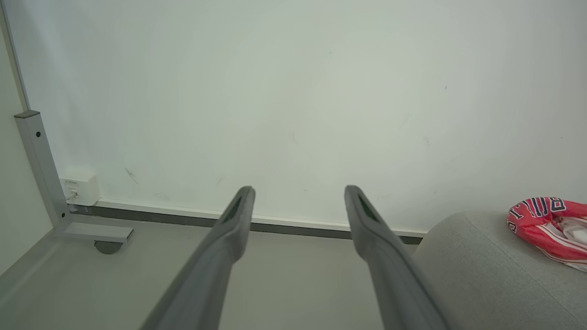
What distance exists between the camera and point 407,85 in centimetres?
61.6

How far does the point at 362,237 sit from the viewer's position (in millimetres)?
83

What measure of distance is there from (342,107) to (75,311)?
2.705 feet

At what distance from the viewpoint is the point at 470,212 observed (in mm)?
565

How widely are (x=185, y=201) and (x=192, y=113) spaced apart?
0.968ft

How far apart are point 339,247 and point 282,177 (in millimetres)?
351

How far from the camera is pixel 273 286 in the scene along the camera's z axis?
2.100 feet

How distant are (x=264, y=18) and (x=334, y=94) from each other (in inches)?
9.95

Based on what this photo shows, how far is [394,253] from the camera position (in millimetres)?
69

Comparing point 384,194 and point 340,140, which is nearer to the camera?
point 340,140

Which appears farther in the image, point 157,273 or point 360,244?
point 157,273

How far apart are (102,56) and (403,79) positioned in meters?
0.776

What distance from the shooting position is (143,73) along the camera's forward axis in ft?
1.781

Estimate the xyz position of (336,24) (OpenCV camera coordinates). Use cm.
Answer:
(10.3, -36.8, 53.4)

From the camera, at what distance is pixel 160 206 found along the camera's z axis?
0.721 metres

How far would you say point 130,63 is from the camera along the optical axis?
1.737 ft

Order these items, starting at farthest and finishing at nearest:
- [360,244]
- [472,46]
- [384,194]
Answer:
[384,194], [472,46], [360,244]

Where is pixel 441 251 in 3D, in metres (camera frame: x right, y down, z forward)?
(0.378, 0.197, 0.559)

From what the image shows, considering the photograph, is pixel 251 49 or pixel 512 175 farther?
pixel 512 175

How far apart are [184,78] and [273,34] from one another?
0.816 ft

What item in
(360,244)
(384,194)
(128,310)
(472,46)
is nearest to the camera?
(360,244)

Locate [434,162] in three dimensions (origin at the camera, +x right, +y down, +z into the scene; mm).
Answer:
(474, -43, 745)

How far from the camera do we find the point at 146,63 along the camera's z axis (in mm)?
533
